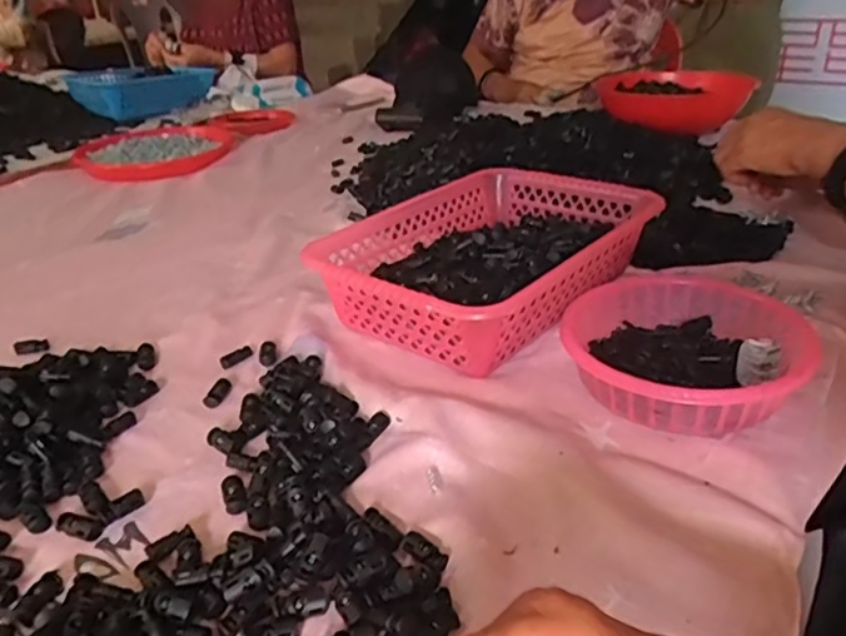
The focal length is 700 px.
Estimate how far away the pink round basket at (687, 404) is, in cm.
52.9
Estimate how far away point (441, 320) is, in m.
0.630
